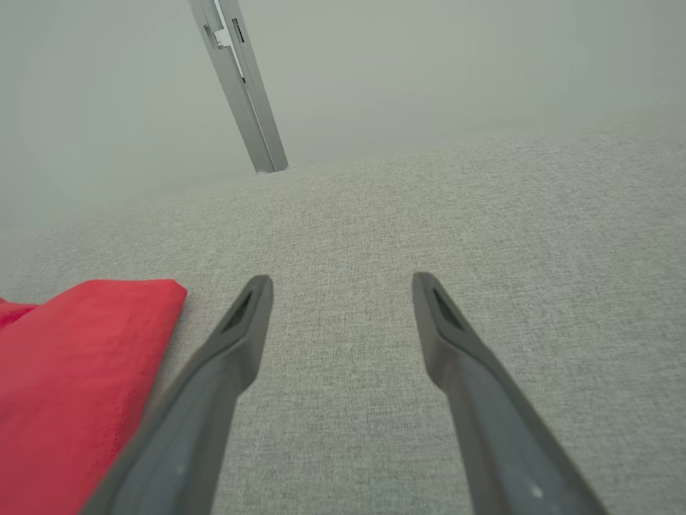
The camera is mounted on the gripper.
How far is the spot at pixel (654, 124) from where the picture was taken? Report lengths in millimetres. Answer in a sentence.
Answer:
In this image, the depth of the spot at pixel (654, 124) is roughly 316 millimetres.
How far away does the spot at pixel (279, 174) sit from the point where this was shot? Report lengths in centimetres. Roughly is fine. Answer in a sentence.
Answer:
In this image, the depth of the spot at pixel (279, 174) is roughly 40 centimetres.
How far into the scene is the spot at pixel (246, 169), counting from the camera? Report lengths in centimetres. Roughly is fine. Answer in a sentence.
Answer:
The camera is separated from the spot at pixel (246, 169) by 73 centimetres.
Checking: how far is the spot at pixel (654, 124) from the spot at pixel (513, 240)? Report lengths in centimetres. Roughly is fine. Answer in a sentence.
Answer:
A straight line from the spot at pixel (654, 124) to the spot at pixel (513, 240) would be 22 centimetres long.
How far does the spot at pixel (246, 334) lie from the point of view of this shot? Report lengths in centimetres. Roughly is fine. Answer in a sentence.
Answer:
The camera is separated from the spot at pixel (246, 334) by 8 centimetres.
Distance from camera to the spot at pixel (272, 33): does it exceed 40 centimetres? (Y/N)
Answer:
Y.
